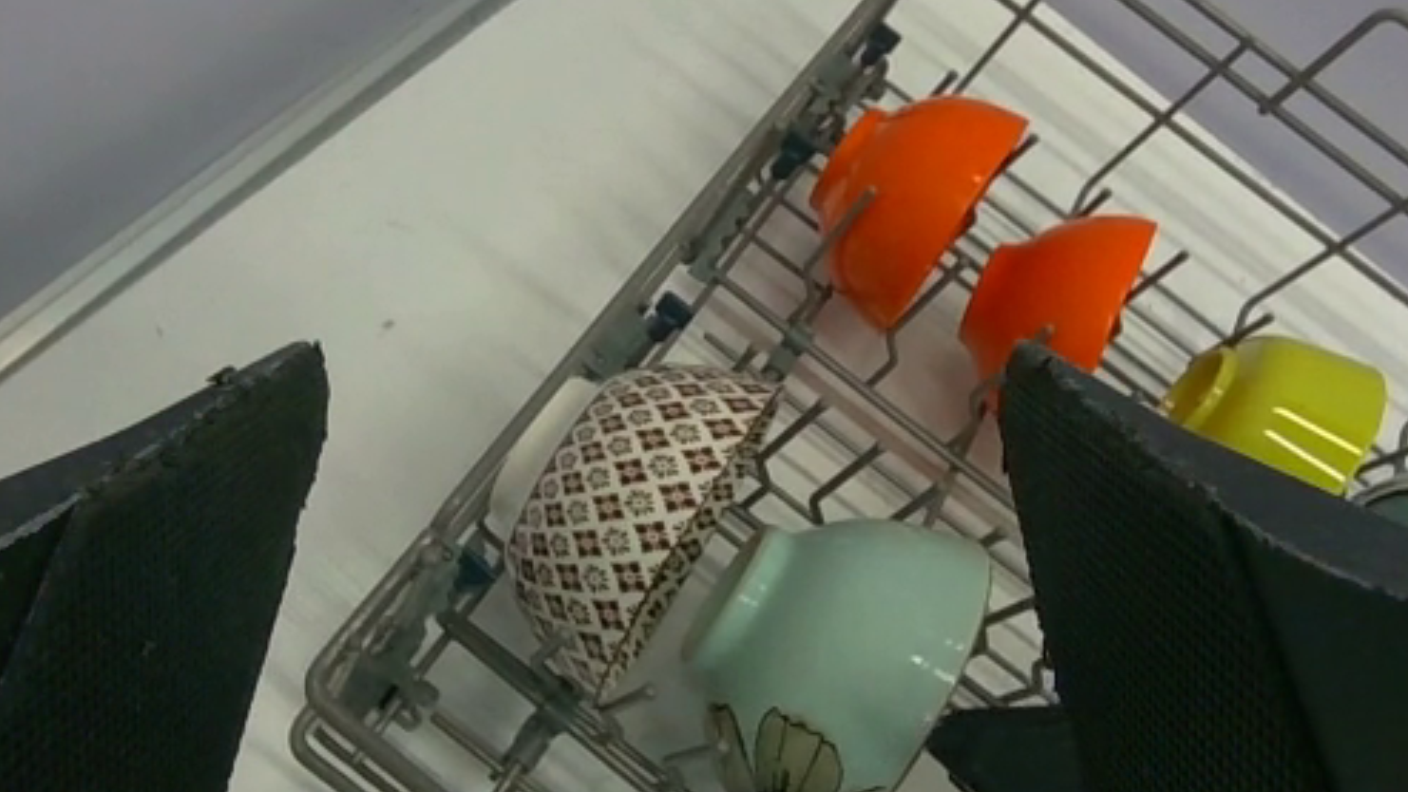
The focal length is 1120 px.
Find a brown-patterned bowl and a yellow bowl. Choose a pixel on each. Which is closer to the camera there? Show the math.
Brown-patterned bowl: at (625, 505), depth ~ 30.9 cm
Yellow bowl: at (1292, 405), depth ~ 44.0 cm
Comparison: 30.9 < 44.0
Answer: brown-patterned bowl
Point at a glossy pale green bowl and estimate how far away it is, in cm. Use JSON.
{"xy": [827, 648], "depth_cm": 32.2}
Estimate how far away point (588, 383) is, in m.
0.36
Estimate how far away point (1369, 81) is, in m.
0.66
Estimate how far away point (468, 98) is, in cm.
53.9
